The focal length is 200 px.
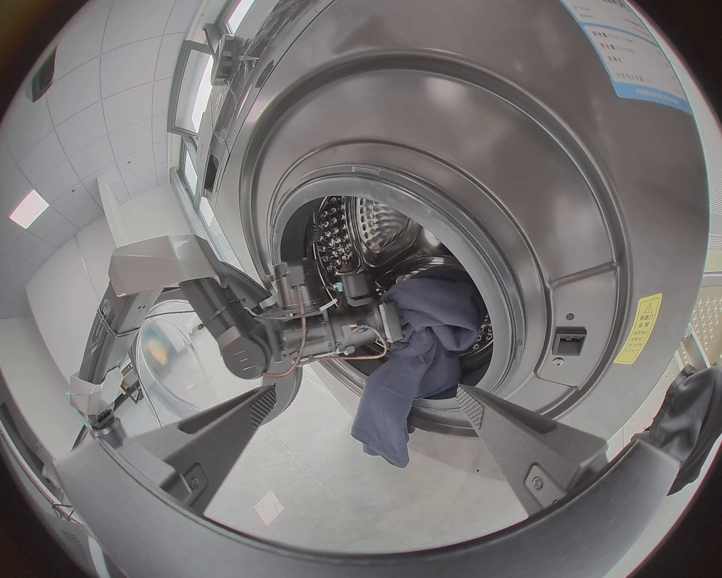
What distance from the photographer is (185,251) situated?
0.171 meters

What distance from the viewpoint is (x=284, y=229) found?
21.6 cm

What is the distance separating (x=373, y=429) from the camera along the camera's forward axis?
0.261 meters

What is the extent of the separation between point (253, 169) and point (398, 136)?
18.0cm

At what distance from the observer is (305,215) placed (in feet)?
0.755

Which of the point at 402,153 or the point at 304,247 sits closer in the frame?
the point at 402,153

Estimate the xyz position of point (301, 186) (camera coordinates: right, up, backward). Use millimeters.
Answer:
(-53, 91, -160)

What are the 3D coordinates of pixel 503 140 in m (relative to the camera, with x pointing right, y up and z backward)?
(0.067, 0.069, -0.065)

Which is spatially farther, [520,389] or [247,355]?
[247,355]

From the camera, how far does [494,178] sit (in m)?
0.079

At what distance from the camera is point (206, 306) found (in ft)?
0.594

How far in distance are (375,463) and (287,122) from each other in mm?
707

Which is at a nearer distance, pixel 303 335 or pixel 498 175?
pixel 498 175

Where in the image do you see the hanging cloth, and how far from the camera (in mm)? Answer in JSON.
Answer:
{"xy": [398, 391], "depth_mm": 241}

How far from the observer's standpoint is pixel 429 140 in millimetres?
87

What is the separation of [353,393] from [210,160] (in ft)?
1.671

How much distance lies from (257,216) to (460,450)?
0.507 m

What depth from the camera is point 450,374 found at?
22.9 cm
